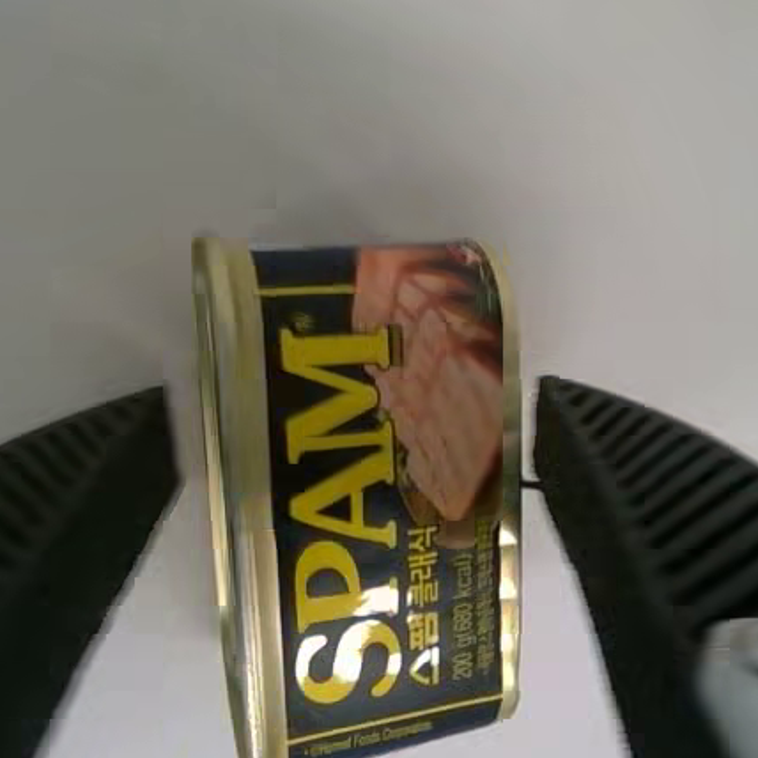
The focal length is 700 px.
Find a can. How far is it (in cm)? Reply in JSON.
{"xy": [360, 367], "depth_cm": 9.9}
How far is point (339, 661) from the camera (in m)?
0.108
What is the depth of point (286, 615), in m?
0.099
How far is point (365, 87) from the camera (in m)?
0.149
